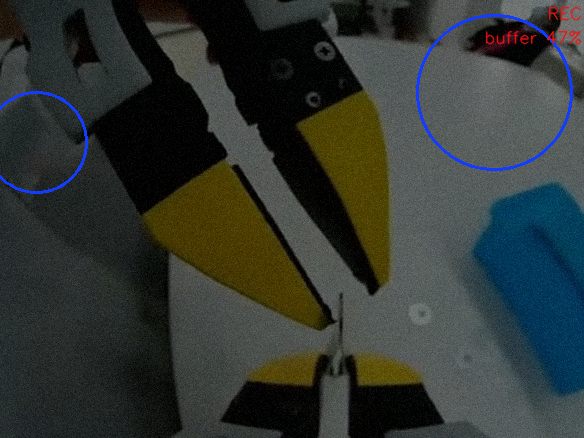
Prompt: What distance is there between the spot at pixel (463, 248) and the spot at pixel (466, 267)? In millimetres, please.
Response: around 19 millimetres

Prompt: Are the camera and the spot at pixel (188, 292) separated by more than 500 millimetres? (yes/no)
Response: no

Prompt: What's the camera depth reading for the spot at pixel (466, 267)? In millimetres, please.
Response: around 207 millimetres

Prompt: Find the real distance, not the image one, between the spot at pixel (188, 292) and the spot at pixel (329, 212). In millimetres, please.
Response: around 160 millimetres

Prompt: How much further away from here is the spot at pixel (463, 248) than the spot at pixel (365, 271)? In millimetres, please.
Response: around 149 millimetres

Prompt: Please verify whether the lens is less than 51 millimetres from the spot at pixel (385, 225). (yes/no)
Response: no

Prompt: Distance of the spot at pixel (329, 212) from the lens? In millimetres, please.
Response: around 70 millimetres

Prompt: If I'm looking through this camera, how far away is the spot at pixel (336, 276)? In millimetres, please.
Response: around 206 millimetres

